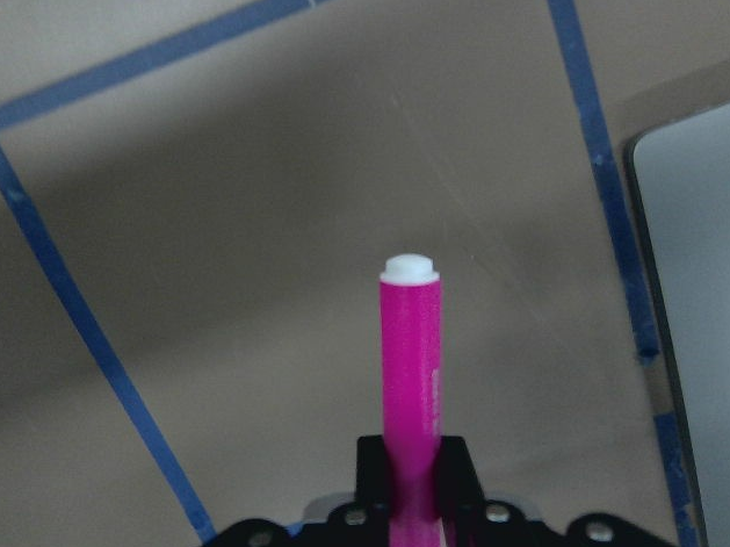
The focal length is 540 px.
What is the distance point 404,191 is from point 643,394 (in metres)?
0.15

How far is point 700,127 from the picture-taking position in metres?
0.21

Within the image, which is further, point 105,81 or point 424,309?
point 105,81

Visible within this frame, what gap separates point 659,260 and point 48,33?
0.26m

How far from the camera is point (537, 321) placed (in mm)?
242

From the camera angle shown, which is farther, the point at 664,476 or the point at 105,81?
the point at 664,476

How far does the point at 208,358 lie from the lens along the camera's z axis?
249mm

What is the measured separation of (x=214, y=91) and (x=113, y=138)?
47mm

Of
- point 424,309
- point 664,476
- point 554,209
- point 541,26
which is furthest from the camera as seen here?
point 664,476

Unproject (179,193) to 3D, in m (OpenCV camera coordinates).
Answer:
(-0.078, -0.034, 0.227)

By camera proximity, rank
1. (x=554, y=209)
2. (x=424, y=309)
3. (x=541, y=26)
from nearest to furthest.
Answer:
1. (x=424, y=309)
2. (x=541, y=26)
3. (x=554, y=209)

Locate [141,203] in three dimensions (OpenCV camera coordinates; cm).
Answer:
(-9.5, -2.9, 22.8)

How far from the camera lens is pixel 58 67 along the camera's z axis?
21.2 cm

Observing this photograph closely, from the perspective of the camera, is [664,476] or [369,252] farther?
[664,476]

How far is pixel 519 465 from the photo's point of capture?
0.868 feet

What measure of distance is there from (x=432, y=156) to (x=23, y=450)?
0.24 metres

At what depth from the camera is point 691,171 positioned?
0.22 metres

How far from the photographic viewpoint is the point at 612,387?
0.25 m

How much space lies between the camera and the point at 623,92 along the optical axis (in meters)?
0.21

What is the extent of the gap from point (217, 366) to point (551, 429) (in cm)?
16.2

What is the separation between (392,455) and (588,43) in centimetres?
17.3

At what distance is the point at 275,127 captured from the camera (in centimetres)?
21.9

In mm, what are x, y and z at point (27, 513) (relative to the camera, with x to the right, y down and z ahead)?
(-173, 123, 275)
